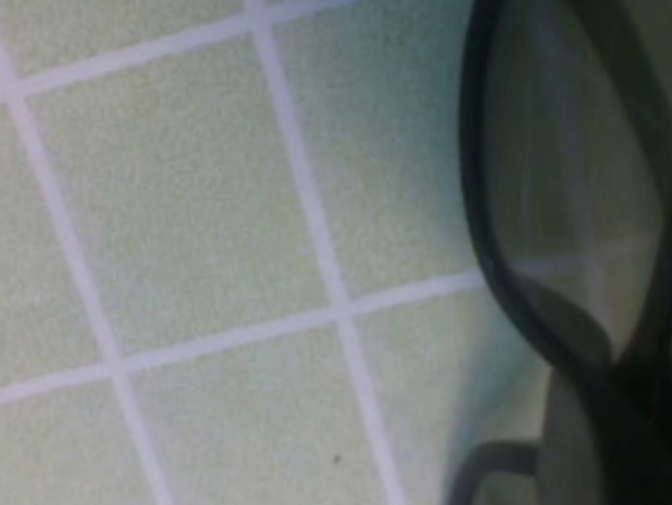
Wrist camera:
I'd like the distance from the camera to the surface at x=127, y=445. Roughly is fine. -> 17 cm
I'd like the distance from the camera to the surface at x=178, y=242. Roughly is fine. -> 15 cm
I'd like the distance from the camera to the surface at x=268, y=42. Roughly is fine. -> 14 cm
